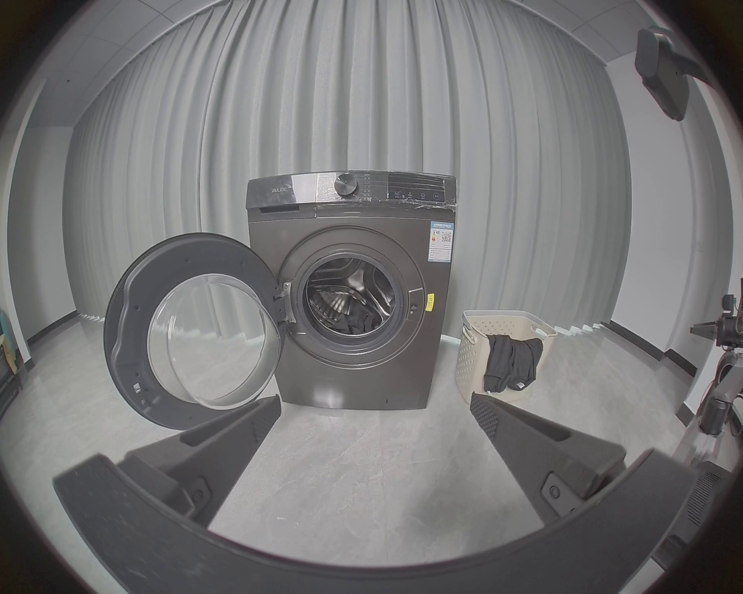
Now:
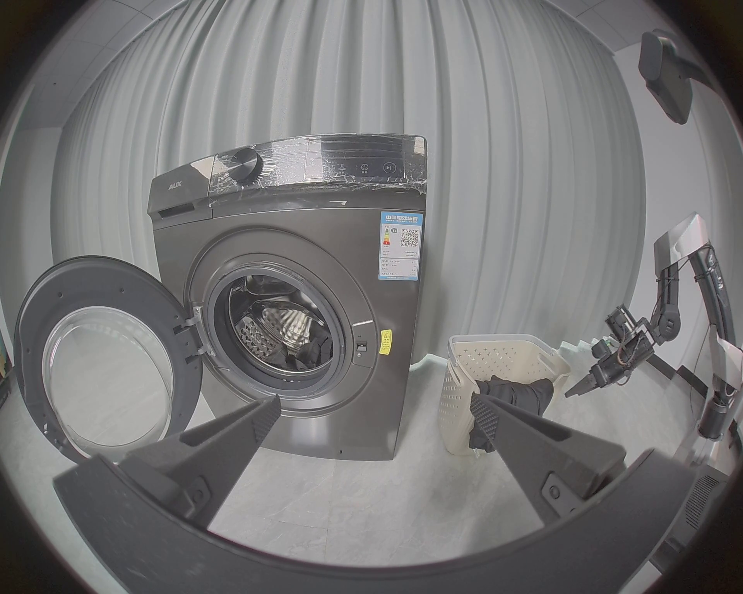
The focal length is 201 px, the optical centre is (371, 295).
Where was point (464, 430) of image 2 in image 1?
[479, 379]
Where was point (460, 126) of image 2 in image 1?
[467, 146]
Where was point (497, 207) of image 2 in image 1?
[496, 212]
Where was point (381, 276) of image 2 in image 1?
[429, 259]
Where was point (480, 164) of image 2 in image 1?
[483, 178]
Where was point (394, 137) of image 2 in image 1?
[437, 176]
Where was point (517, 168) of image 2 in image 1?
[513, 180]
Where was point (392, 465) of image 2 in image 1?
[424, 412]
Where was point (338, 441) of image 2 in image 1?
[386, 390]
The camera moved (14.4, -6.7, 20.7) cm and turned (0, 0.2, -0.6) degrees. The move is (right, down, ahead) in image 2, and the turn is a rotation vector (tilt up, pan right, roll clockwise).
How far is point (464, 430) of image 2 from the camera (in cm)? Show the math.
Same point in image 1: (479, 379)
Lens distortion: too large to triangulate
Estimated depth ≈ 49.0 cm
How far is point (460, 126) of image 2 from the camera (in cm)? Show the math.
Same point in image 1: (467, 146)
Lens distortion: too large to triangulate
Estimated depth ≈ 69.2 cm
